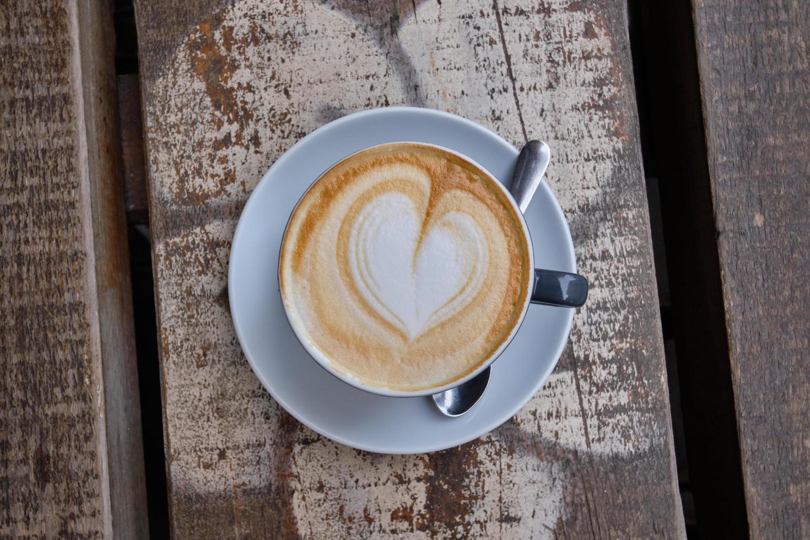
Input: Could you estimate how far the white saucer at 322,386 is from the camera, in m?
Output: 0.332 m
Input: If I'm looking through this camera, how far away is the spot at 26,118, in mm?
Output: 340 mm
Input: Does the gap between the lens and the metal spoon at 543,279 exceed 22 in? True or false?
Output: false
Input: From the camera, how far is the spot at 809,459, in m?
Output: 0.348 m
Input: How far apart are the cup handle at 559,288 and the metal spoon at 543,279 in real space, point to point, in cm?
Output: 0.8 cm
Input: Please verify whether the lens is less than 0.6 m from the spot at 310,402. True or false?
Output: true
